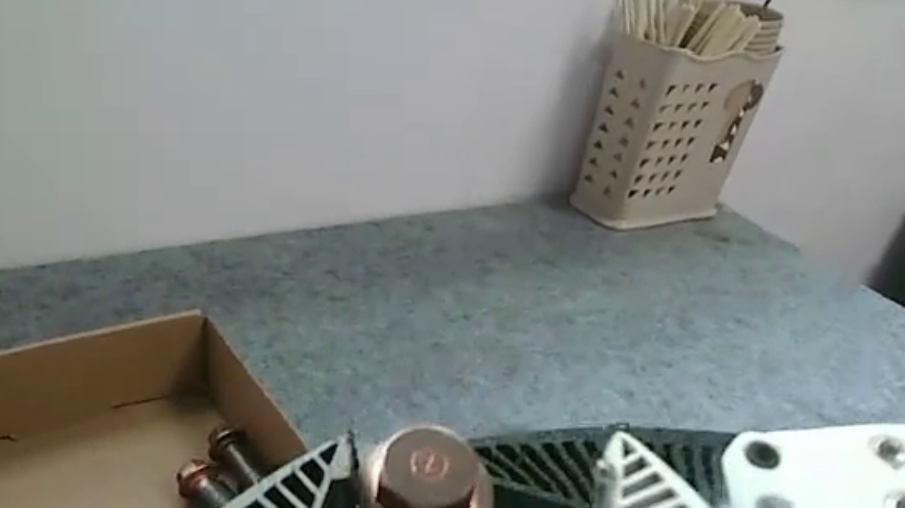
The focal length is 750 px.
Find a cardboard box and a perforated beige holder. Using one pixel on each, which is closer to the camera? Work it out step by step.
Cardboard box: pixel (24, 462), depth ≈ 35.4 cm
Perforated beige holder: pixel (673, 117), depth ≈ 63.4 cm
Compare the depths: 35.4 < 63.4
Answer: cardboard box
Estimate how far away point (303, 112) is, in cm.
52.5
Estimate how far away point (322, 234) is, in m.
0.58
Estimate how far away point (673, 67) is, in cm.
60.0
